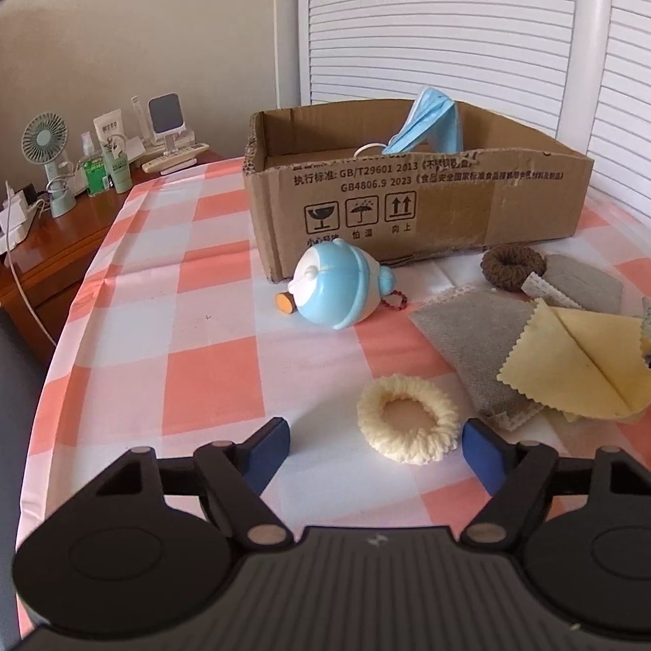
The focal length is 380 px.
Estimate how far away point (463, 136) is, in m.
0.41
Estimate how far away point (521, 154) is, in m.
0.21
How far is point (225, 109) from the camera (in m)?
0.80
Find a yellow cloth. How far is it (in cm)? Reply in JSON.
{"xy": [580, 362], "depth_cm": 15.8}
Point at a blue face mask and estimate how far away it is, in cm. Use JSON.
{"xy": [432, 120], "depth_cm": 30.0}
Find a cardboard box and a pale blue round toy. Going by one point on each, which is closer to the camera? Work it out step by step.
Cardboard box: at (519, 186), depth ≈ 23.2 cm
Pale blue round toy: at (337, 286), depth ≈ 18.1 cm
Depths: 18.1 < 23.2
Answer: pale blue round toy
